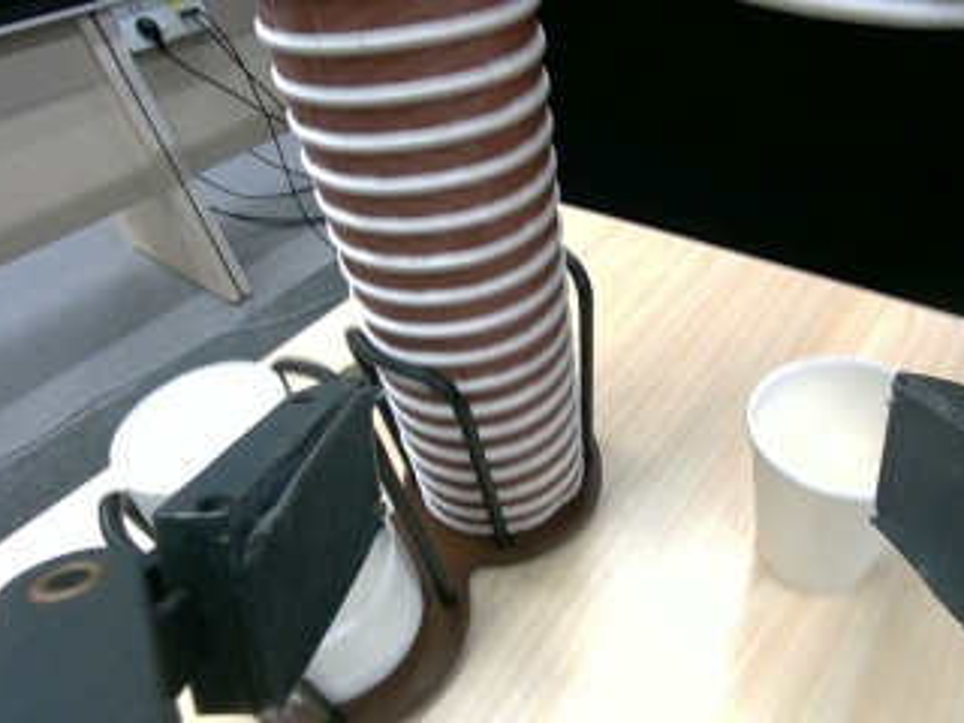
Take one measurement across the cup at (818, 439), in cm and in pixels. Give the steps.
Actual span ~ 10.7 cm
Edge pixels: (813, 592), (822, 357)
Apparent span = sqrt((822 - 813)**2 + (592 - 357)**2) = 235 px
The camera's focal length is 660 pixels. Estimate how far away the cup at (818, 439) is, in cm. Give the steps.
Distance from the camera = focal length * actual span / apparent span = 660 * 10.7 / 235 = 30.1 cm
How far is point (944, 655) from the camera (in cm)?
27.5
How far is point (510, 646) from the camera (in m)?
0.292
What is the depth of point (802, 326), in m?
0.431
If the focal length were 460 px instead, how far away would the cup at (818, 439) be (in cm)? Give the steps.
Distance from the camera = focal length * actual span / apparent span = 460 * 10.7 / 235 = 20.9 cm
